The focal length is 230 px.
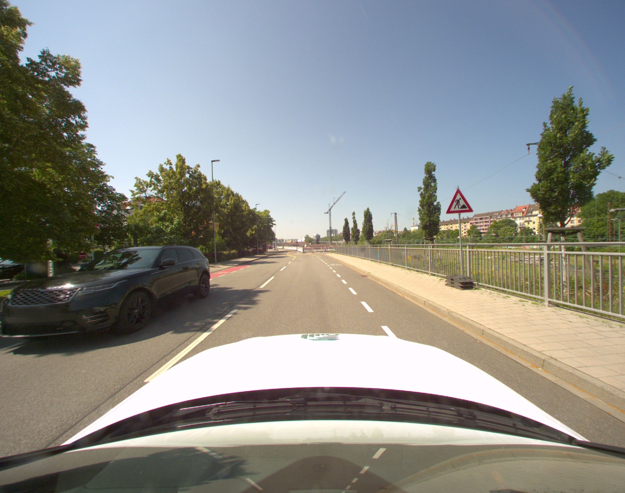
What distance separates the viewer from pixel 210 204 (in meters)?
22.9

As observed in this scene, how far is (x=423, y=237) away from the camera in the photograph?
1352 centimetres

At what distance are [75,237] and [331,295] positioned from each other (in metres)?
9.75

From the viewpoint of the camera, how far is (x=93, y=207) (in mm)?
9026

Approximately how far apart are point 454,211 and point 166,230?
20487mm

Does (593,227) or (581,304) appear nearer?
(581,304)

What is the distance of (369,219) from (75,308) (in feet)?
84.1

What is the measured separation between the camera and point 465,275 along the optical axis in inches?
297

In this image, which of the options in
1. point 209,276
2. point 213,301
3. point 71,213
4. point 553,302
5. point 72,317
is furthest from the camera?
point 71,213

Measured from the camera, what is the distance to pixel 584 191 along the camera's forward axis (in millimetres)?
5875

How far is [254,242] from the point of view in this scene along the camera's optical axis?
147 ft

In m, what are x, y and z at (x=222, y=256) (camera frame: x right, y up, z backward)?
(-10.38, -1.27, -25.76)

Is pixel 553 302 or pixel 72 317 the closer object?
pixel 72 317

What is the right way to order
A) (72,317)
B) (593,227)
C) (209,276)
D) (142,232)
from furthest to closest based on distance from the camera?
(593,227), (142,232), (209,276), (72,317)

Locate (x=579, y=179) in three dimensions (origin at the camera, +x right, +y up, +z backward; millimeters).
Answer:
(6419, 1577, -5710)

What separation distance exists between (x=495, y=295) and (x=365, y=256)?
1573 cm

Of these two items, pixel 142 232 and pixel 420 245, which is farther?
pixel 142 232

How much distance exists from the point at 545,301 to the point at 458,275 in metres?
2.02

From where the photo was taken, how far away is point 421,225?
13368 mm

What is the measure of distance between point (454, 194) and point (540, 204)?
7.11ft

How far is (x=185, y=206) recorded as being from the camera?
74.3 ft

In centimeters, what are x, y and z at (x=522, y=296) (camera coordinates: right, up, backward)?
(499, -124, -566)

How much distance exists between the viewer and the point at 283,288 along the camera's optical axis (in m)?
8.28
